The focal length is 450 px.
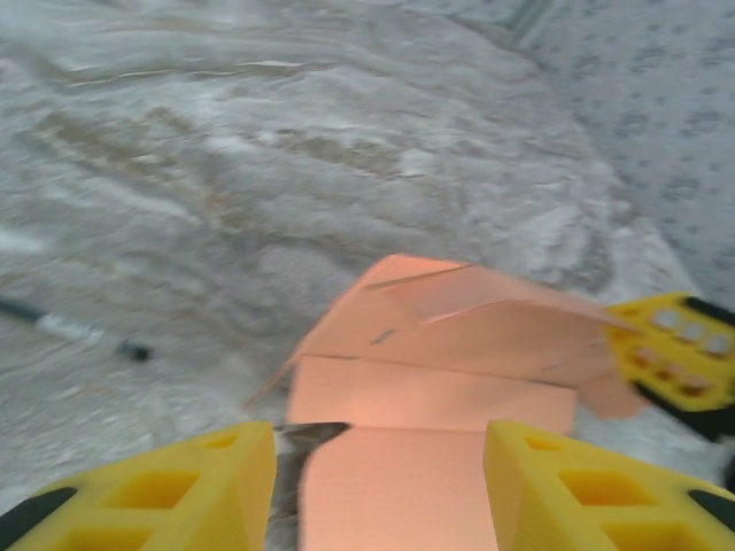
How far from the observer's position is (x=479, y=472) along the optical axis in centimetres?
30.0

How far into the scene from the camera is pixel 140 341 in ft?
0.809

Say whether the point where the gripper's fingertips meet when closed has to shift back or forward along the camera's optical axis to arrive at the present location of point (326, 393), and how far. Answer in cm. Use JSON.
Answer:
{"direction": "forward", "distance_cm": 15.4}

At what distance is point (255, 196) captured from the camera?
0.327 meters

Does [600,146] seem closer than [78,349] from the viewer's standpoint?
No

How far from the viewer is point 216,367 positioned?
0.258m

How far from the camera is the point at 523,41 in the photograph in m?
0.737

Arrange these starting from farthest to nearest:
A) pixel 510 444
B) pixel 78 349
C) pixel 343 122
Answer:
pixel 343 122
pixel 78 349
pixel 510 444

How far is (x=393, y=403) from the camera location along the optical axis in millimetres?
277

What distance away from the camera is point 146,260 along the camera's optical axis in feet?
0.882

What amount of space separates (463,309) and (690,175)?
24.22 inches

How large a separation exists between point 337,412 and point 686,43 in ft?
2.163

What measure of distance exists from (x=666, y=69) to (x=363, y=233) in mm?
533

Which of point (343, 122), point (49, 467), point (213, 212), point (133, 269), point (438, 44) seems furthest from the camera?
point (438, 44)

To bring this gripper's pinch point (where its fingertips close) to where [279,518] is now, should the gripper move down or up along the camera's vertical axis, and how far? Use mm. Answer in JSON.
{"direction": "down", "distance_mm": 93}

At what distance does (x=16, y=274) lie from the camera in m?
0.233

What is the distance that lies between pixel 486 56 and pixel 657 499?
655mm

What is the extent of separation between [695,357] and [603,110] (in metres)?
0.603

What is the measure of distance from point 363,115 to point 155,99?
0.600 feet

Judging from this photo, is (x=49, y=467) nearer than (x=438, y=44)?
Yes

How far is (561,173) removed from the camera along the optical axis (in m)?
0.553

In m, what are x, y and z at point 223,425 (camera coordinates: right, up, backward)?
(-0.082, -0.082, -0.246)

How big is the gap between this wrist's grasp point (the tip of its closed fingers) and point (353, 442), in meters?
0.183

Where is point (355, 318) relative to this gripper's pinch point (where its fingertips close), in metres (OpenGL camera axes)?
(-0.009, 0.016, -0.114)

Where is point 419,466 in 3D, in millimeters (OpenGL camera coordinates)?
(29, -119, -280)

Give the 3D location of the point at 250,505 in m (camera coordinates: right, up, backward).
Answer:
(-0.021, -0.040, -0.078)

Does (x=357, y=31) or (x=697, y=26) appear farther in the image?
(x=697, y=26)
